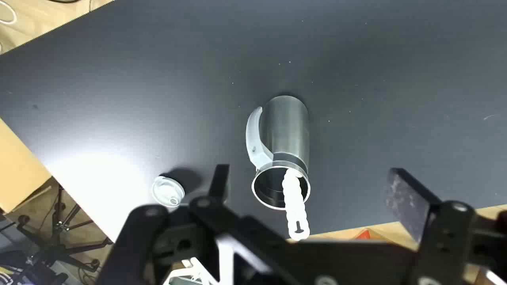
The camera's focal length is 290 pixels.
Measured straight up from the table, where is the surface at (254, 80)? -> 0.0 cm
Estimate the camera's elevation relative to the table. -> 55.4 cm
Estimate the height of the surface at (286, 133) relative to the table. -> 14.8 cm
